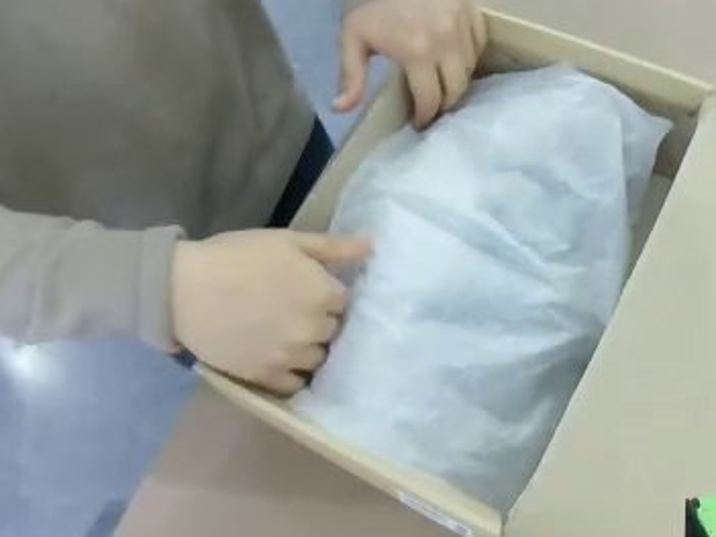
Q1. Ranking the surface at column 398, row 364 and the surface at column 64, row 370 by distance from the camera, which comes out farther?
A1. surface at column 64, row 370

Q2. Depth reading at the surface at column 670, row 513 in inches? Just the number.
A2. 15.5

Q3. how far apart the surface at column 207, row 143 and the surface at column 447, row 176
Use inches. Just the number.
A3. 9.6

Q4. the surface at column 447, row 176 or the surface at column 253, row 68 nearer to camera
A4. surface at column 447, row 176

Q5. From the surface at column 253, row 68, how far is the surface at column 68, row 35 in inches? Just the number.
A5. 8.7

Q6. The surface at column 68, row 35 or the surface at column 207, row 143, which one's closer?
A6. surface at column 68, row 35

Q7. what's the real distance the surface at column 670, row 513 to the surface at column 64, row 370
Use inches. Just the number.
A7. 64.4

